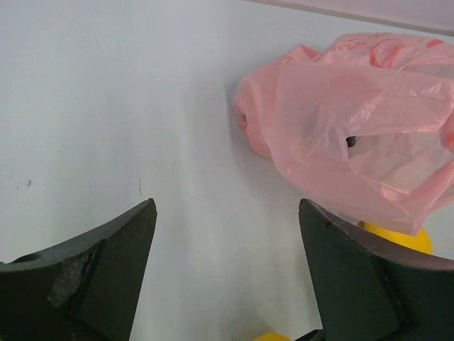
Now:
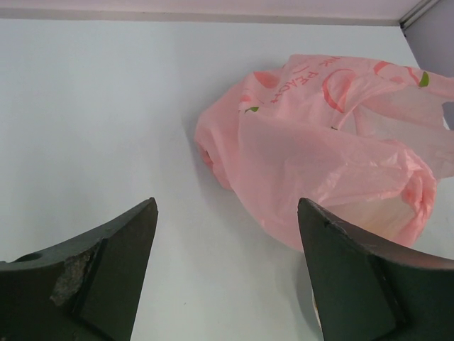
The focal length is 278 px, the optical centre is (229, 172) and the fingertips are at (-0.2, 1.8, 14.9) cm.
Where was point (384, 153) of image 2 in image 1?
[427, 83]
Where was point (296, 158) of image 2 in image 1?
[331, 97]
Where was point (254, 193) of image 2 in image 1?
[284, 140]
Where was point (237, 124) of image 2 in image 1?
[277, 78]
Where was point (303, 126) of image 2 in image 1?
[344, 66]
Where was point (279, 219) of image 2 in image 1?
[307, 162]
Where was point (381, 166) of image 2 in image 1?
[422, 96]
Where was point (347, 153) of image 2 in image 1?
[386, 83]
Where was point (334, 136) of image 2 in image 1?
[375, 69]
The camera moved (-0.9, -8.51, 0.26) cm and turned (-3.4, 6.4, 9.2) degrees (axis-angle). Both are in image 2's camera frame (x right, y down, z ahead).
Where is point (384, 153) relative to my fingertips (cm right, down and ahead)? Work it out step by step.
Same point in image 1: (427, 83)
Lens distortion: small
With the camera's turn undone = (427, 83) rotated by (3.4, -6.4, -9.2) degrees = (371, 44)
Shift in y = 44 - 153 = -109 px
Pixels from centre = 44 - 172 = -128 px
Depth = (focal length * move down - pixels from centre * move ahead) / shift = (278 * (-8.51) - (-128) * 0.26) / (-109) = (-2365.78 - (-33.28)) / (-109) = -2332.5 / (-109) = 21.4 cm
Right of the camera = (x - centre x) * depth / focal length = (384 - 229) * 21.4 / 278 = 11.9 cm
Down from the camera = (y - centre y) * depth / focal length = (153 - 172) * 21.4 / 278 = -1.5 cm
From the fingertips = (right, down, depth) - fingertips = (11.9, -1.5, 21.4) - (-0.2, 1.8, 14.9) = (12.1, -3.3, 6.5) cm
Is that point where the fingertips would close? no
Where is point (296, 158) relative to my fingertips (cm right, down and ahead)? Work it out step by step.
Same point in image 1: (331, 97)
Lens distortion: small
With the camera's turn undone = (331, 97) rotated by (3.4, -6.4, -9.2) degrees = (284, 69)
Shift in y = 69 - 158 = -89 px
Pixels from centre = 69 - 172 = -103 px
Depth = (focal length * move down - pixels from centre * move ahead) / shift = (278 * (-8.51) - (-103) * 0.26) / (-89) = (-2365.78 - (-26.78)) / (-89) = -2339 / (-89) = 26.3 cm
Right of the camera = (x - centre x) * depth / focal length = (296 - 229) * 26.3 / 278 = 6.3 cm
Down from the camera = (y - centre y) * depth / focal length = (158 - 172) * 26.3 / 278 = -1.3 cm
From the fingertips = (right, down, depth) - fingertips = (6.3, -1.3, 26.3) - (-0.2, 1.8, 14.9) = (6.5, -3.1, 11.4) cm
Is that point where the fingertips would close? no
